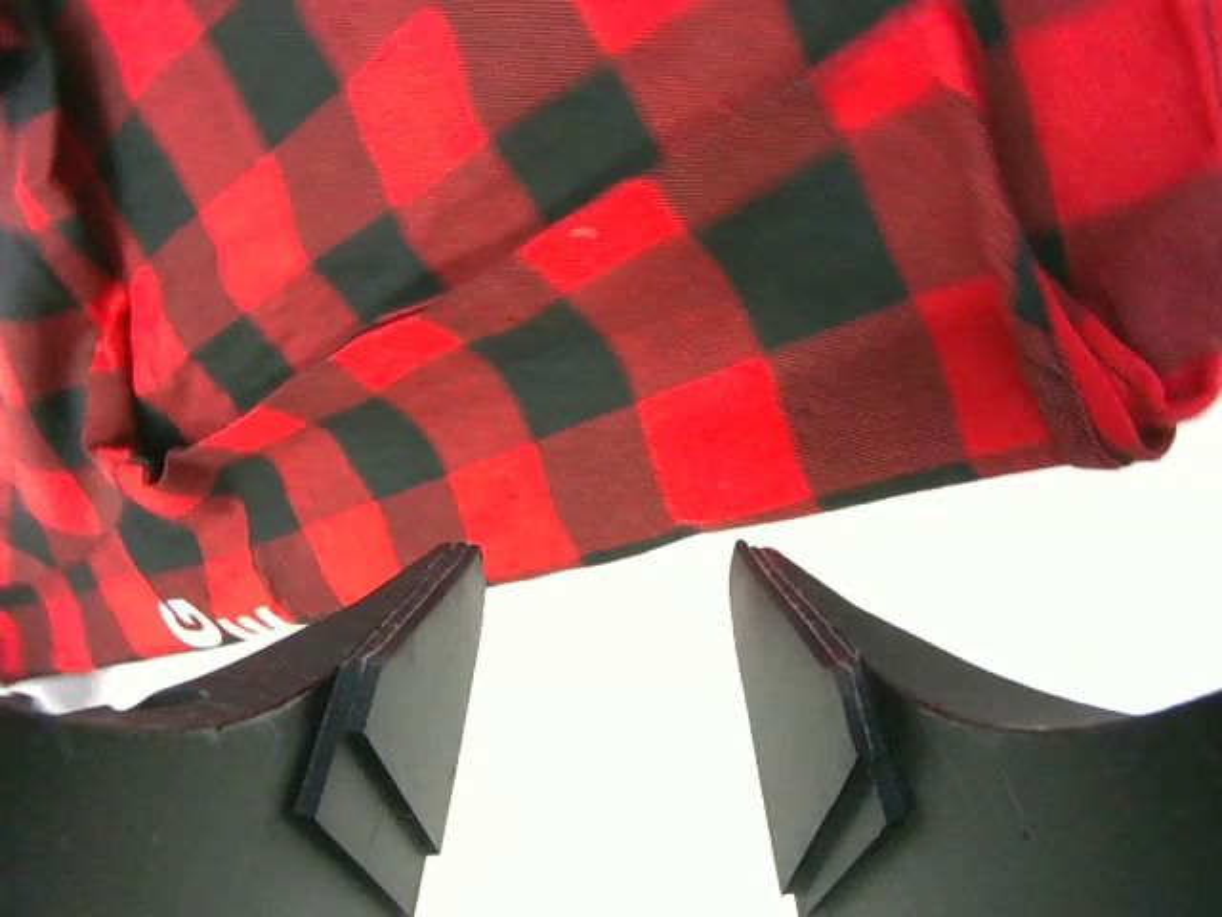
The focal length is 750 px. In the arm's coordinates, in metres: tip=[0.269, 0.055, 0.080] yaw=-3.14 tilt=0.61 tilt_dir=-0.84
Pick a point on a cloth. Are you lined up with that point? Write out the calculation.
Cloth: at (558, 285)
Spot straight below the gripper: (701, 429)
Gap right in the picture ≈ -0.040 m
Gap up in the picture ≈ 0.037 m
Picture right, in the arm's axes = (cos(yaw), sin(yaw)) = (cos(-3.14), sin(-3.14)) = (-1.000, -0.002)
Picture up, in the arm's axes = (-sin(yaw), cos(yaw)) = (0.002, -1.000)
Move = gap right × picture right + gap up × picture up = -0.040 × (-1.000, -0.002) + 0.037 × (0.002, -1.000) = (0.040, -0.037) m
New position = tip + move = (0.269, 0.055) + (0.040, -0.037) = (0.309, 0.018) m
Length of the move = √(0.040² + (-0.037)²) = 0.054 m
Lined up (within 0.02 m)? 0.054 ≥ 0.02, so no
